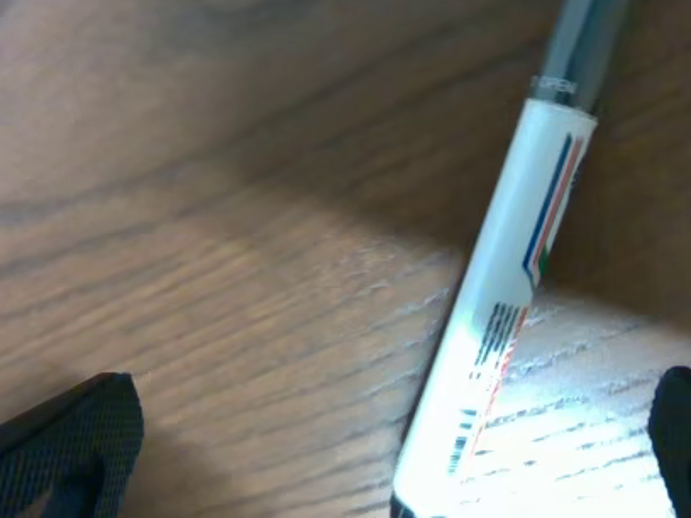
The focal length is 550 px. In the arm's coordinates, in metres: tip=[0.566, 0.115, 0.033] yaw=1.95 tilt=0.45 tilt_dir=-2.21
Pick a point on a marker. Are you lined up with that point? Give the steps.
Marker: pixel (558, 121)
Spot straight below the gripper: (429, 348)
Gap right in the image: about 0.028 m
Gap up in the image: about 0.052 m
Image right, in the arm's axes = (cos(yaw), sin(yaw)) = (cos(1.95), sin(1.95)) = (-0.370, 0.929)
Image up, in the arm's axes = (-sin(yaw), cos(yaw)) = (-0.929, -0.370)
Move = gap right * image right + gap up * image up = 0.028 * (-0.370, 0.929) + 0.052 * (-0.929, -0.370) = (-0.059, 0.007) m
Goal = tip + move = (0.566, 0.115) + (-0.059, 0.007) = (0.507, 0.122) m
Distance to move = sqrt((-0.059)^2 + 0.007^2) = 0.059 m
Lined up (within 0.02 m)? 0.059 >= 0.02, so no
